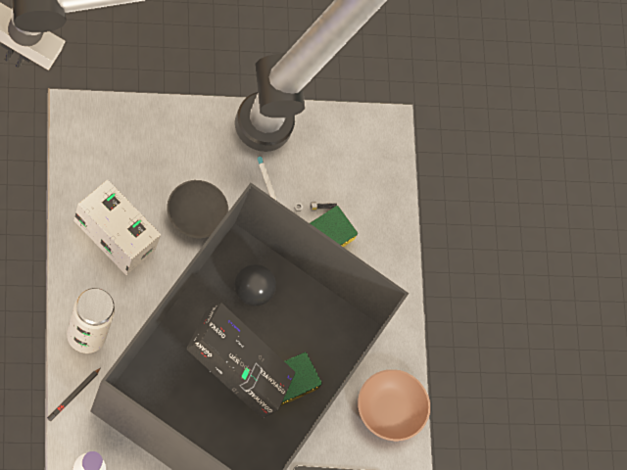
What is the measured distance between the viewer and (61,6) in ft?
9.996

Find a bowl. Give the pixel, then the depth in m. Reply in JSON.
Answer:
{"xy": [197, 208], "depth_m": 3.525}

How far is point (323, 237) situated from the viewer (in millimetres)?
3371

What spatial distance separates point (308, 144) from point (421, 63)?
94.1 centimetres

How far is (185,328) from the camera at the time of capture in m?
3.452

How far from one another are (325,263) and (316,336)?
125 millimetres

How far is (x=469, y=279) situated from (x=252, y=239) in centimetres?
92.3

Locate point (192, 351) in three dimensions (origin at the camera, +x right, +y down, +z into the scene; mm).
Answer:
(-184, 176, 3310)

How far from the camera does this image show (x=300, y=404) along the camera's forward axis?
11.301ft

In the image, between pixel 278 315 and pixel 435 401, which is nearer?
pixel 278 315

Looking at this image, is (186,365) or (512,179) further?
(512,179)

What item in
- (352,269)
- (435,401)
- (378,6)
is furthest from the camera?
(435,401)

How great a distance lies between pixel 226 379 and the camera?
10.921ft

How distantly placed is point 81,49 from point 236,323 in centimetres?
118.0

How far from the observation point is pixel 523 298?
4.356 meters

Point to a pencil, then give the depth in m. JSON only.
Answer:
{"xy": [73, 395], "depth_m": 3.375}

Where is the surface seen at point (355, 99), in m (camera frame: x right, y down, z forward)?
(0.085, -0.276, 4.436)

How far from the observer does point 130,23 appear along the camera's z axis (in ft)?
14.433

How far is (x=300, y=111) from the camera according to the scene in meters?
3.453
